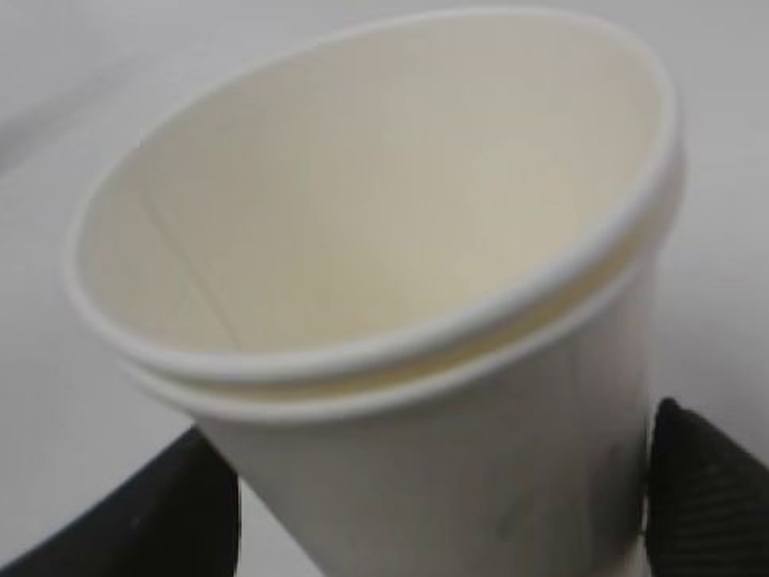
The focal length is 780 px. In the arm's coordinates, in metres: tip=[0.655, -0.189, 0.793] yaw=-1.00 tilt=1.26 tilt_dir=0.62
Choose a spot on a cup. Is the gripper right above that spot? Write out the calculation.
Cup: at (415, 310)
Spot straight below the gripper: (471, 567)
Error right in the image ≈ -0.003 m
Error up in the image ≈ 0.029 m
Image right, in the arm's axes = (cos(yaw), sin(yaw)) = (cos(-1.00), sin(-1.00)) = (0.540, -0.841)
Image up, in the arm's axes = (-sin(yaw), cos(yaw)) = (0.841, 0.540)
Move = error right × image right + error up × image up = -0.003 × (0.540, -0.841) + 0.029 × (0.841, 0.540) = (0.023, 0.018) m
Target = tip + move = (0.655, -0.189) + (0.023, 0.018) = (0.678, -0.171) m
Length of the move = √(0.023² + 0.018²) = 0.029 m
Lined up (within 0.02 m)? 0.029 ≥ 0.02, so no
